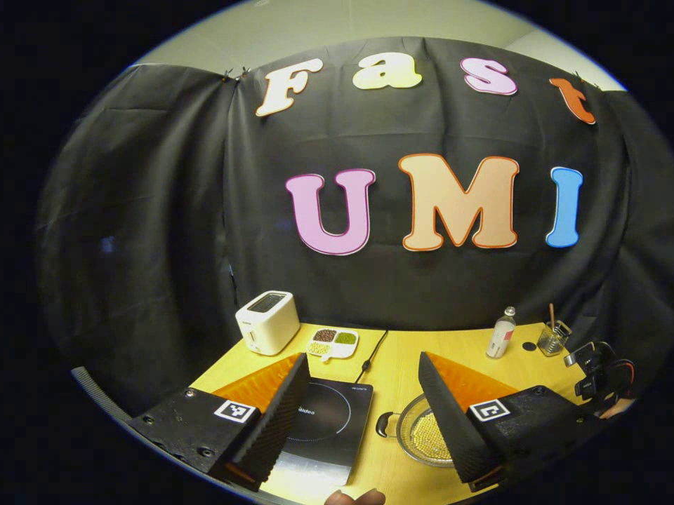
The depth of the point at column 496, row 316 is 23.5 inches.
Of the point at column 453, row 141 and the point at column 287, row 111, the one with the larger depth is the point at column 287, row 111.
From the lens, the point at column 252, row 378 is about 4.2 inches away.
In camera coordinates, the point at column 406, row 180 has a depth of 22.6 inches.
The distance from the camera to the point at column 436, row 296 is 25.2 inches.
Along the camera's viewing axis, the point at column 316, row 193 is 26.5 inches out.
The estimated distance from the point at column 316, row 193 to the point at column 453, row 141 is 17.6 inches.
distance from the point at column 436, row 296 to the point at column 287, row 111 is roughly 35.8 inches
